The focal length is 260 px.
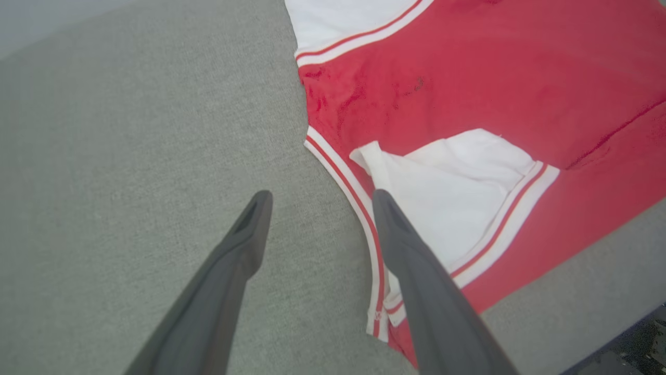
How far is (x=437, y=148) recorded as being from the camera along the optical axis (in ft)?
0.648

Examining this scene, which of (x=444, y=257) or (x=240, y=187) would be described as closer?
(x=444, y=257)

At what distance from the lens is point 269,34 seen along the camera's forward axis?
252 millimetres

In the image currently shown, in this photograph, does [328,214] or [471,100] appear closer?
[328,214]

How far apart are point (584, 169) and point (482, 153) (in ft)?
0.299

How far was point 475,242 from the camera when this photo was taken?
180 mm

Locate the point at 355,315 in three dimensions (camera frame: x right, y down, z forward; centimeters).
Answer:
(1.6, 9.6, 17.7)

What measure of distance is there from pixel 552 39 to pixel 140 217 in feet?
1.356

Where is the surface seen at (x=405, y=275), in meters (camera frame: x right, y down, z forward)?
(0.022, 0.029, 0.075)

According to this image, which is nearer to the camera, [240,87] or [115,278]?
[115,278]

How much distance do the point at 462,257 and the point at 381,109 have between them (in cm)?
13.0

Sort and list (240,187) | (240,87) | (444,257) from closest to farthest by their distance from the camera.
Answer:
(444,257)
(240,187)
(240,87)

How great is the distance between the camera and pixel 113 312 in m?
0.173

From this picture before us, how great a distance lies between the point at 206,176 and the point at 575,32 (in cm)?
38.9

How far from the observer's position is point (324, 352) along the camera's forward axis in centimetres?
17.0

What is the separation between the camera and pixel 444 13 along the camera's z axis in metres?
0.252

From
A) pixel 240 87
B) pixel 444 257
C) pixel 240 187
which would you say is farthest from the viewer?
pixel 240 87

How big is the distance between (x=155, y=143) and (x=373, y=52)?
8.26 inches

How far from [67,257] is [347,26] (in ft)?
1.019

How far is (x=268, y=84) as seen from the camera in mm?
229

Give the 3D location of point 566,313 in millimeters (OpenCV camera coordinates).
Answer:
(179, 103, 184)

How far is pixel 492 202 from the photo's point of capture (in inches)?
7.29

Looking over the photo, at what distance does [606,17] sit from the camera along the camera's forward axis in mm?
260
